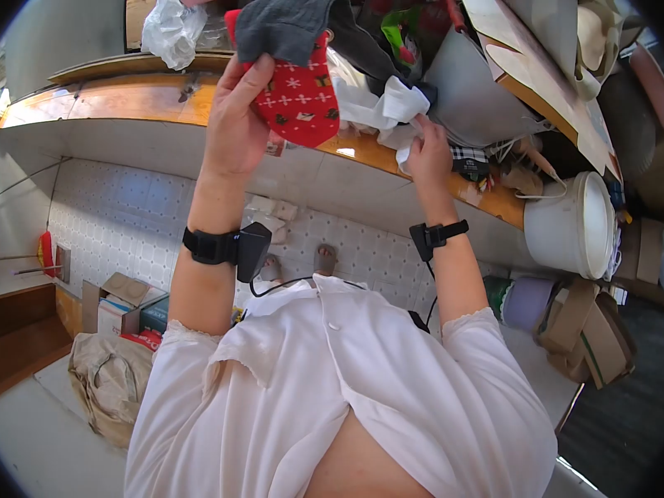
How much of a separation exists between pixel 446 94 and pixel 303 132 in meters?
0.363

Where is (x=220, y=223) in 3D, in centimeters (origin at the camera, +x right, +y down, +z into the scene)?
(-12.4, -2.8, 26.2)

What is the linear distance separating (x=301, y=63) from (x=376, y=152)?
0.372m

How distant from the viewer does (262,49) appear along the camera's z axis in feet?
0.518

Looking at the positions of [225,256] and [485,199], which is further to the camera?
[485,199]

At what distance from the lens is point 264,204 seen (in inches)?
50.59

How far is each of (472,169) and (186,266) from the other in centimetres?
59.0

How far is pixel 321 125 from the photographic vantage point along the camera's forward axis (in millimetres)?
227

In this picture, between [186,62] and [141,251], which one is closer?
[186,62]

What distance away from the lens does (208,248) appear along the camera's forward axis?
254 millimetres

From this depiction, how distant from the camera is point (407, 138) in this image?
481mm

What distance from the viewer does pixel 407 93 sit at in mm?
363

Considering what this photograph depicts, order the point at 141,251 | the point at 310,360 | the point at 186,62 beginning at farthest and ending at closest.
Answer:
the point at 141,251
the point at 186,62
the point at 310,360

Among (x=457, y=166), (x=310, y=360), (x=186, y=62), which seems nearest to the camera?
(x=310, y=360)

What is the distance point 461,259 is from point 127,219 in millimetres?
1767

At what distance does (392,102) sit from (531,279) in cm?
148.9

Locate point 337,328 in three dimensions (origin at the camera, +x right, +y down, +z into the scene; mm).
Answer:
(7, 92, 288)

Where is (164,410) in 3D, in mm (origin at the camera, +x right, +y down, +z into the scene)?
(-147, 143, 154)

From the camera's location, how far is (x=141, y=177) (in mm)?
1259

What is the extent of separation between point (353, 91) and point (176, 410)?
527 mm

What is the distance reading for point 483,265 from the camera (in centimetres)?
159.1

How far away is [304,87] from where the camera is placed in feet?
0.616

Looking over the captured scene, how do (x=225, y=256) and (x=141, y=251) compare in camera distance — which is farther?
(x=141, y=251)
